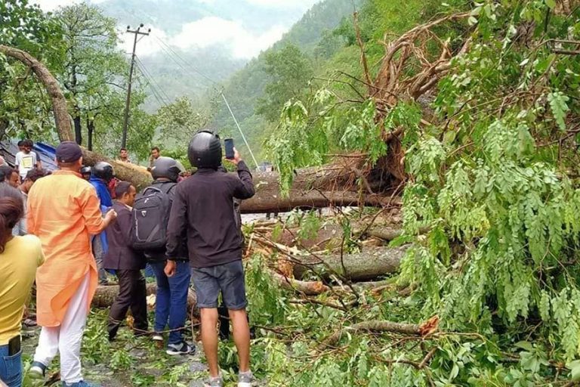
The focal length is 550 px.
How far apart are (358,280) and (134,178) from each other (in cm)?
322

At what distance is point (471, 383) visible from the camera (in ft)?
9.18

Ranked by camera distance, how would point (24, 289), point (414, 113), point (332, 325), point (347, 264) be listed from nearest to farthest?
point (24, 289) → point (414, 113) → point (332, 325) → point (347, 264)

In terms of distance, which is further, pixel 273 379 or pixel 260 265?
pixel 260 265

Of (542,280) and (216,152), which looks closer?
(542,280)

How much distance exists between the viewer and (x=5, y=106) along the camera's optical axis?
331 inches

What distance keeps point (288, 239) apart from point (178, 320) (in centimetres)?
326

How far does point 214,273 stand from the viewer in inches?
144

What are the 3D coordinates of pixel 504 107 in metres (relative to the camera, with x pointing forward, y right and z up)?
(2.89, 1.13, 0.45)

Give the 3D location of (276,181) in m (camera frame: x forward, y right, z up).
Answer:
(6.71, -0.16, 0.14)

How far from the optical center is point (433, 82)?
595cm

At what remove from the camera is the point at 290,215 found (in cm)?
524

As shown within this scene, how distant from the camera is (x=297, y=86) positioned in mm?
57094

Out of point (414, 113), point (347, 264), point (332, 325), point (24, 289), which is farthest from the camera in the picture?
point (347, 264)

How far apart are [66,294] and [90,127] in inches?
1028

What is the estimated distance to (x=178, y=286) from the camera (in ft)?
14.1

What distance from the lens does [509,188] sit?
2.29m

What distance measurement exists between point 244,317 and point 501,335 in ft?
5.61

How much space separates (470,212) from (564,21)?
1325 millimetres

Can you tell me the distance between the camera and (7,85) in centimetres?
836

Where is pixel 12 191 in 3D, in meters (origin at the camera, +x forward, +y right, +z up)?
(4.88, -2.48, 0.02)

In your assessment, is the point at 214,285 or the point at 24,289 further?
the point at 214,285

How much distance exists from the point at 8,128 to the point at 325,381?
869cm
